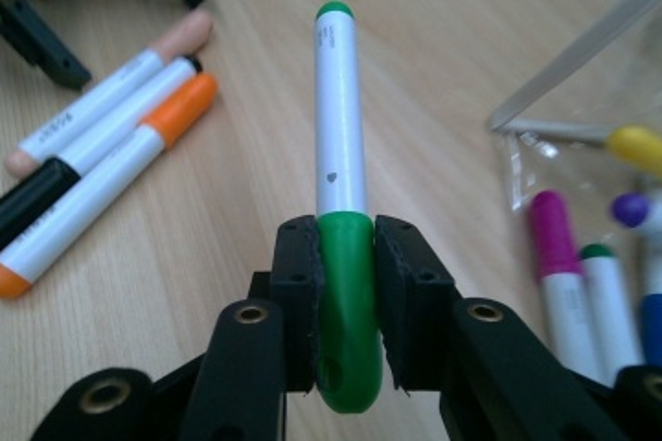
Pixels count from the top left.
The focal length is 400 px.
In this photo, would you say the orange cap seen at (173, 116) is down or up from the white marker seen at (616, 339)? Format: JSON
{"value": "up"}

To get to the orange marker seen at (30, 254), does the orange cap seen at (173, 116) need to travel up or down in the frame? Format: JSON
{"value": "down"}

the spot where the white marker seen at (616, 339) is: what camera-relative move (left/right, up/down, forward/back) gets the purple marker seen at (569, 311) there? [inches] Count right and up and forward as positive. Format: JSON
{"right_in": 0.7, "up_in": -0.4, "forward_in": -0.2}

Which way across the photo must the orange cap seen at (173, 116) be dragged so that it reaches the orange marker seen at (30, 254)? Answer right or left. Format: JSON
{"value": "left"}

